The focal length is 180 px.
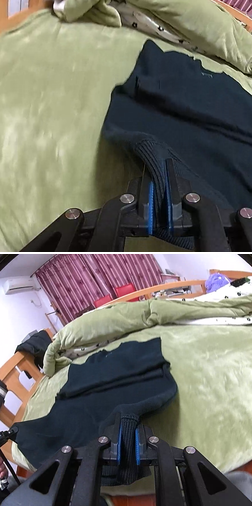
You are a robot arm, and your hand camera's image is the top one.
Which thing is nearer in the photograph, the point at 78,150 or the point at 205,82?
the point at 78,150

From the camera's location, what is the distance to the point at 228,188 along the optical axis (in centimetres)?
27.3

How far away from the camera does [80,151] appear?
0.889 feet

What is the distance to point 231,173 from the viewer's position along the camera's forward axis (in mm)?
293

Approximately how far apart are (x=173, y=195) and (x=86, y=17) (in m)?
0.742

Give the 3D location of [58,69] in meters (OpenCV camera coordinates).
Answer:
(-0.170, -0.132, 0.392)

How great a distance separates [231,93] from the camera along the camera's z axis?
497mm

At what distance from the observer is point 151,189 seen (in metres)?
0.089

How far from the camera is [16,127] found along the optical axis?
0.875ft

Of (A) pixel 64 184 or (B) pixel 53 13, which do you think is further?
(B) pixel 53 13

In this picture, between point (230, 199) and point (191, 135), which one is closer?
point (230, 199)

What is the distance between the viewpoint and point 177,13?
1.747ft

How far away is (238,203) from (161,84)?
0.317 meters

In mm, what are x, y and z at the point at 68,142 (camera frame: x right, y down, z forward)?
(-95, 28, 276)

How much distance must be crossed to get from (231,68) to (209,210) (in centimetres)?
78.2

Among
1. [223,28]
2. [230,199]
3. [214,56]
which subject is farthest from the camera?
[214,56]

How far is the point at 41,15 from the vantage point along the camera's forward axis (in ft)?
1.867

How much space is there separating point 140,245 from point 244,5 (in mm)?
2810

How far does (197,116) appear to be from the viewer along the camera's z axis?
0.359 metres

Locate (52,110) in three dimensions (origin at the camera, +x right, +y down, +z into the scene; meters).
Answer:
(-0.141, -0.028, 0.312)

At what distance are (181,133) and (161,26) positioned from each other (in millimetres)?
481

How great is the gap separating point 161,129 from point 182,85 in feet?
0.551

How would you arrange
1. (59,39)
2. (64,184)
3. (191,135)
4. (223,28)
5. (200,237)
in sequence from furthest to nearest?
(223,28), (59,39), (191,135), (64,184), (200,237)
